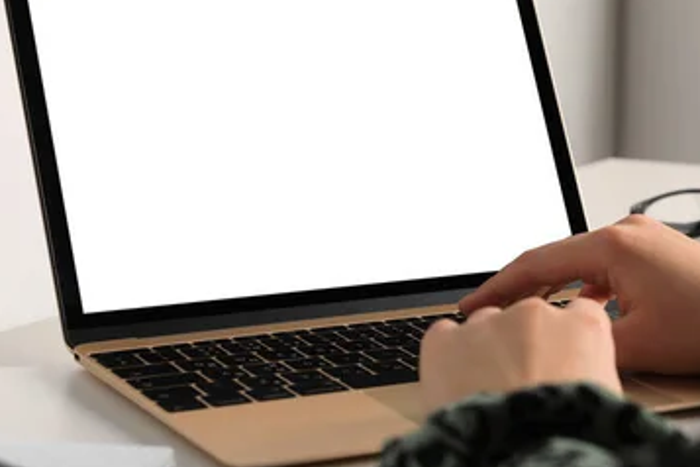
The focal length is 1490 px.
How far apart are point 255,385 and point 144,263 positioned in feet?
0.54

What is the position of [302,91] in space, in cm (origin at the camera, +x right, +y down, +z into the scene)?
(-3, -10, 103)

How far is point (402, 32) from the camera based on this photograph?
107 cm

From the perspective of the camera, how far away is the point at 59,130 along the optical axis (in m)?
0.93

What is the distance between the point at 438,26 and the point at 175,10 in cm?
20

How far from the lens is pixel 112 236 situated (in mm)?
931

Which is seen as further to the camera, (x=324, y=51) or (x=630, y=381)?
(x=324, y=51)

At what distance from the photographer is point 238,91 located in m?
1.00

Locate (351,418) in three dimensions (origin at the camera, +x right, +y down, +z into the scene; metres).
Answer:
(0.00, 0.09, 0.75)

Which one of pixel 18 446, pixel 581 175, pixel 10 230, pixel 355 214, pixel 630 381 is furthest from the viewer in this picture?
pixel 10 230

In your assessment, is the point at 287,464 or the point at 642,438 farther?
the point at 287,464

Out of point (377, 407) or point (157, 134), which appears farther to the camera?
point (157, 134)

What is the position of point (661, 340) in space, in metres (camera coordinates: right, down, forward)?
(0.18, 0.06, 0.85)

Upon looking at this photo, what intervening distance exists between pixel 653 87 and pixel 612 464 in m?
3.07

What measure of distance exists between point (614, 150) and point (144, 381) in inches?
111

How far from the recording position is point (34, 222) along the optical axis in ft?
6.81

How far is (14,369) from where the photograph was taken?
91cm

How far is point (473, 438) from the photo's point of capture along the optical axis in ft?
1.63

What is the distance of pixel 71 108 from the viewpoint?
94 cm

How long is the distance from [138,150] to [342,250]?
0.15 meters

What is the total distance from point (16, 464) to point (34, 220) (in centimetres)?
147

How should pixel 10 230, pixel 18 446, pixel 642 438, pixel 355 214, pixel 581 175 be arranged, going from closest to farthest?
pixel 642 438 < pixel 18 446 < pixel 355 214 < pixel 581 175 < pixel 10 230

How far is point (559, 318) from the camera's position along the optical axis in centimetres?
70
